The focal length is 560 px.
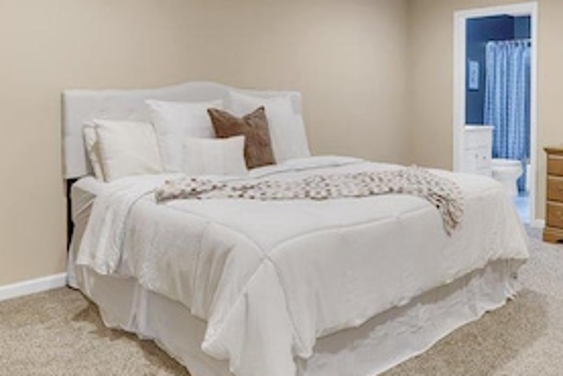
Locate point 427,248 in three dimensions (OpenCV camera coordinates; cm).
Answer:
(70, 28, 270)

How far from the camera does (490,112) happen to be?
23.2 ft

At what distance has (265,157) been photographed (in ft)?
12.9

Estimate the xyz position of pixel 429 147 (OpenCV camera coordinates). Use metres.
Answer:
(1.60, -0.45, 5.92)

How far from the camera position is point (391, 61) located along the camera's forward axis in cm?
577

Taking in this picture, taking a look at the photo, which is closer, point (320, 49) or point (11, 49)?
point (11, 49)

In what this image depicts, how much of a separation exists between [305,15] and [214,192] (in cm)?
257

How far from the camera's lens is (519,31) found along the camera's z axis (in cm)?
734

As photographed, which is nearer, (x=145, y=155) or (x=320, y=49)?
(x=145, y=155)

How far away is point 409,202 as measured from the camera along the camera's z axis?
275cm

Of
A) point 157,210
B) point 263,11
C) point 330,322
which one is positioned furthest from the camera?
point 263,11

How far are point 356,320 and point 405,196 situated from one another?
0.74 metres

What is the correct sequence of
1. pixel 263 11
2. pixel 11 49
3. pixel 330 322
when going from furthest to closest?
pixel 263 11
pixel 11 49
pixel 330 322

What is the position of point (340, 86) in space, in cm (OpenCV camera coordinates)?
(58, -99, 531)

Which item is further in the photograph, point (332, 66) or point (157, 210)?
point (332, 66)

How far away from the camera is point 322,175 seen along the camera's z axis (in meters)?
3.38

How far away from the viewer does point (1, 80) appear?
344 cm

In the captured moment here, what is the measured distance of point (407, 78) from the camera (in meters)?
5.98

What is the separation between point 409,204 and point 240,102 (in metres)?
2.02

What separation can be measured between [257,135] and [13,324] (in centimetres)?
177

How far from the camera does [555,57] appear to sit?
4.74 m

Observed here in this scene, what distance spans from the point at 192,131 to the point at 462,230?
6.31 feet

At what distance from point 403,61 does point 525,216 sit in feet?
6.84
